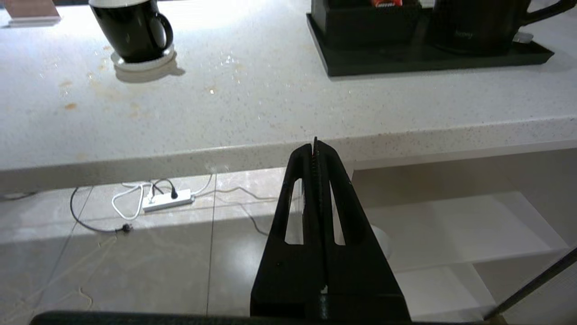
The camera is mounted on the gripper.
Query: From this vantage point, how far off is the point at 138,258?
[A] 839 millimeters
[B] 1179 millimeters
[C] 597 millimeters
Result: [B]
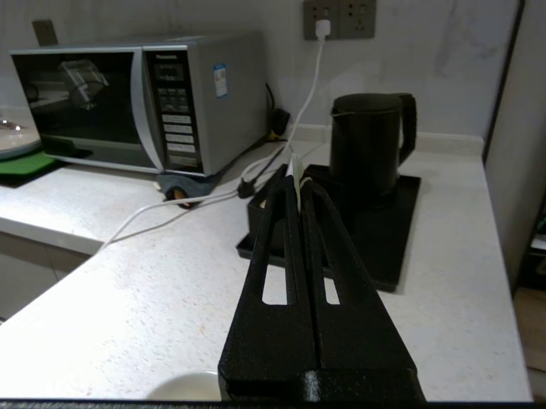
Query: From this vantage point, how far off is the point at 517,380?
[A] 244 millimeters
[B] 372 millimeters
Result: [B]
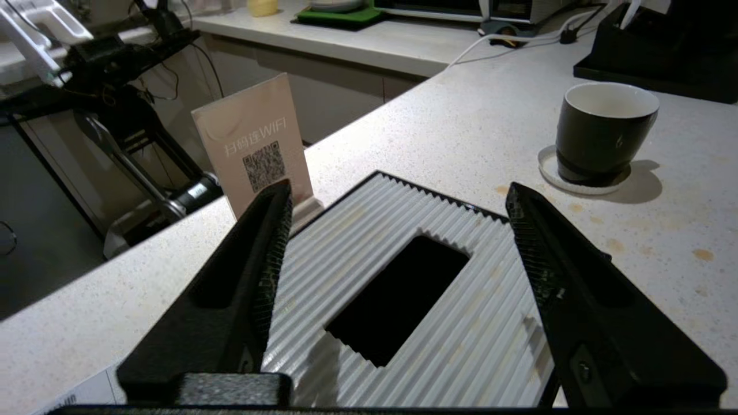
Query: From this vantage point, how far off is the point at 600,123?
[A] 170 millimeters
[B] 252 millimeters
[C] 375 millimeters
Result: [C]
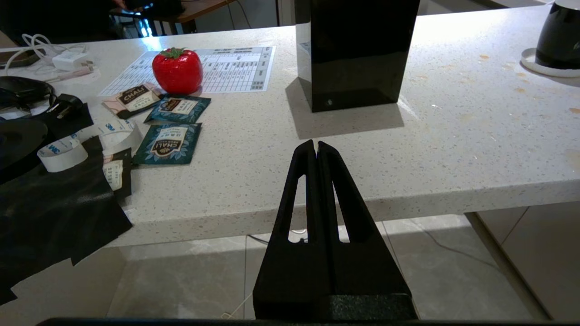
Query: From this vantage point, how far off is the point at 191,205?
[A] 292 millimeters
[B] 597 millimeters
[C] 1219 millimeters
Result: [A]
